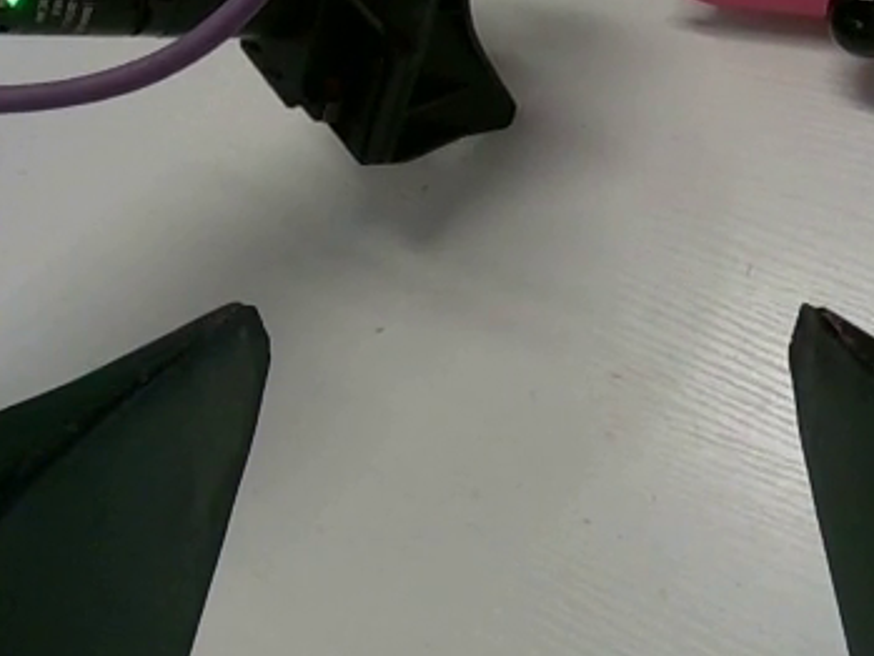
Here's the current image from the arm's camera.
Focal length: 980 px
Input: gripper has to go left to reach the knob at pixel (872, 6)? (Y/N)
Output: N
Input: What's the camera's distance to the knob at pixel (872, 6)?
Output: I'd say 0.338 meters.
